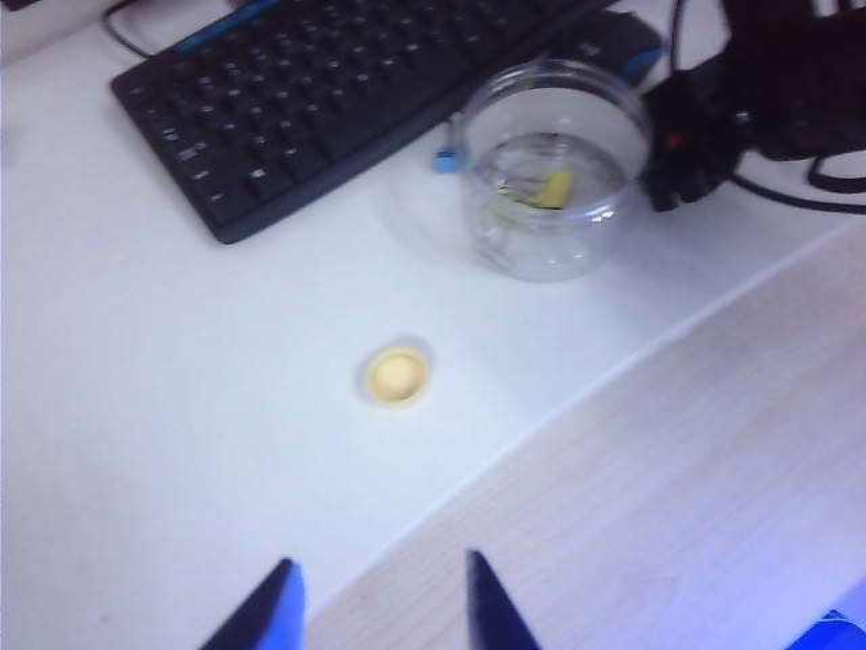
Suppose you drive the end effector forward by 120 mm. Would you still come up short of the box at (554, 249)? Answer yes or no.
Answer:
yes
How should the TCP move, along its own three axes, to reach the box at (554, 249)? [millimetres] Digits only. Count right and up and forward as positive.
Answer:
(+65, -42, +239)
